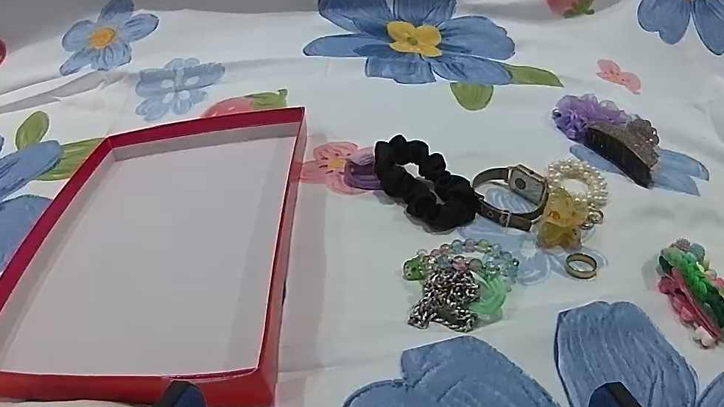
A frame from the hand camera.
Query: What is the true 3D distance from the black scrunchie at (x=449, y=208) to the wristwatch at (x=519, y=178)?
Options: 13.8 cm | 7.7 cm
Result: 7.7 cm
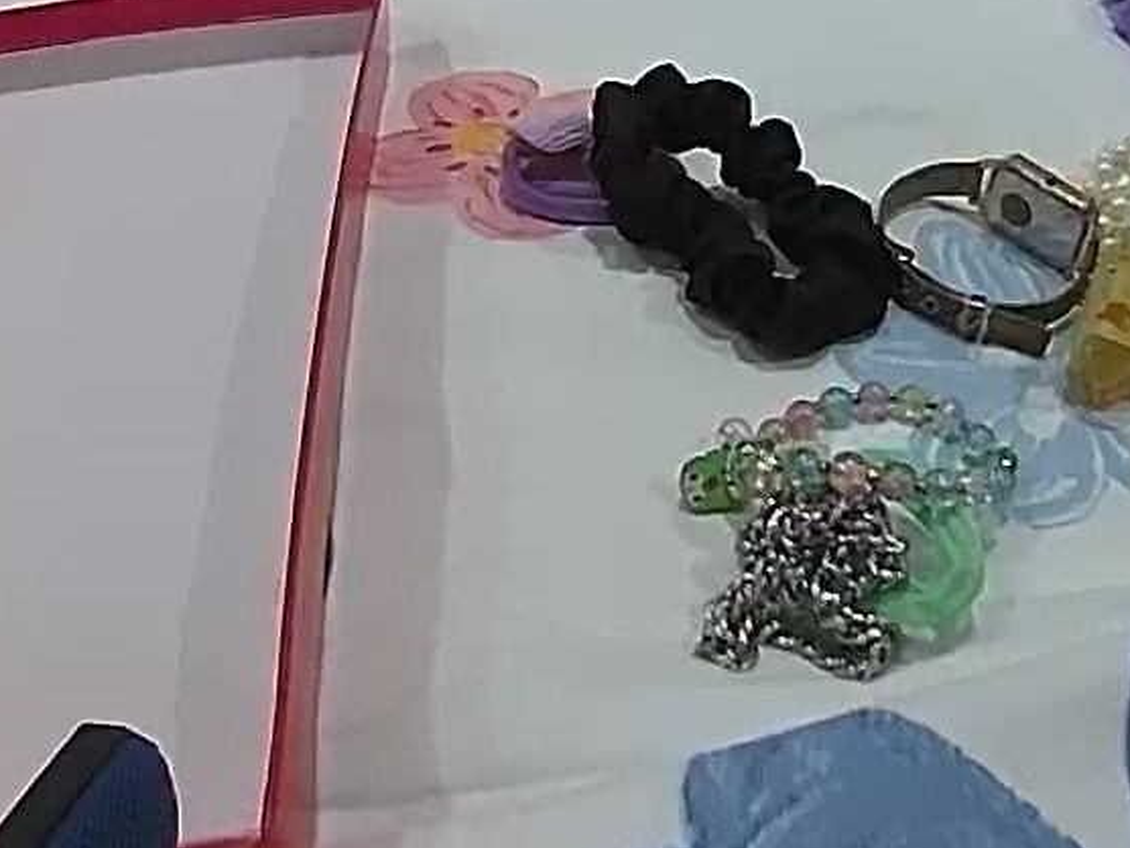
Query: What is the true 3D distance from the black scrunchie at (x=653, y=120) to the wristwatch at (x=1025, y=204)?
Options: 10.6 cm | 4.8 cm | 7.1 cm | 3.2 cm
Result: 10.6 cm
